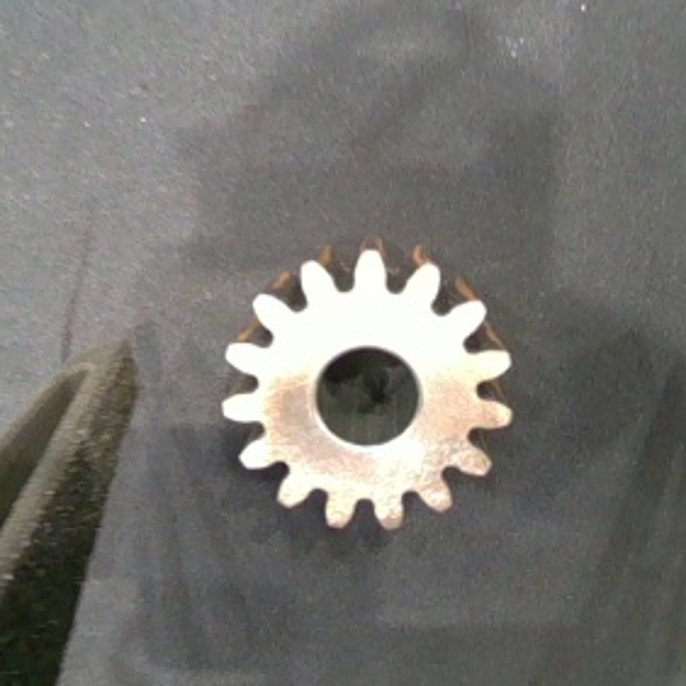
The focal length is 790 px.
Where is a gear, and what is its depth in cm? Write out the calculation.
Location: (373, 324)
Endpoints: (287, 463), (470, 292)
Apparent size = √((470 - 287)² + (463 - 292)²) = 250 px
Actual size ≈ 3.6 cm
Depth = focal length · actual size / apparent size = 790 · 3.6 / 250 = 11.4 cm
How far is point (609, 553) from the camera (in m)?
0.15
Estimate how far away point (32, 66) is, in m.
0.13
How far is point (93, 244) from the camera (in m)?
0.14
